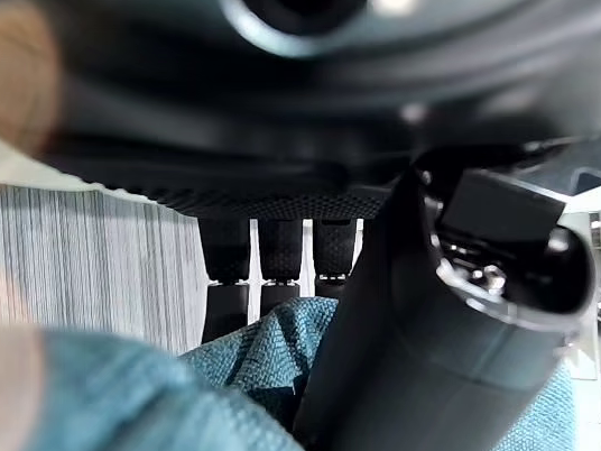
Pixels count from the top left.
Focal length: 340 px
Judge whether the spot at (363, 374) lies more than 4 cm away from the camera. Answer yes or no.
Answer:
Yes.
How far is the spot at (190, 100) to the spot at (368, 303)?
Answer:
About 5.1 cm.
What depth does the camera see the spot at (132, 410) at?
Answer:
About 6.3 cm.
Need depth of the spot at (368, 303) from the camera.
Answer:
About 6.6 cm.
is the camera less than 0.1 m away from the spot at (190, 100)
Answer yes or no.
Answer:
Yes.
